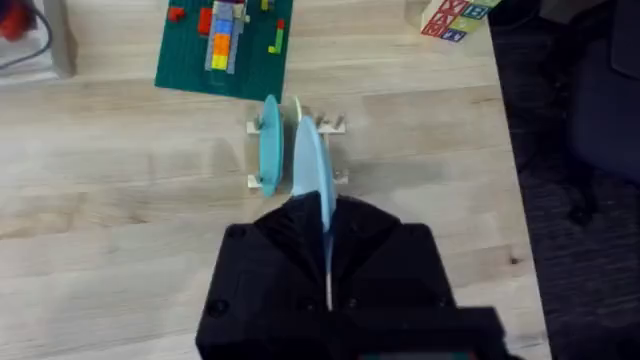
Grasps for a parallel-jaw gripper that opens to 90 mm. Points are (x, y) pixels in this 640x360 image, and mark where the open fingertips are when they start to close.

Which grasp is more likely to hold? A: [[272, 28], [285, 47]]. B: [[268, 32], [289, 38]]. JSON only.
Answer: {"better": "B", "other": "slips"}

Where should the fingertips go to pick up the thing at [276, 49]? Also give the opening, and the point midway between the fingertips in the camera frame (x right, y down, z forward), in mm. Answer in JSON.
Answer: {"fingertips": [[267, 35], [290, 40]], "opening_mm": 31, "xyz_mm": [-62, -185, 494]}

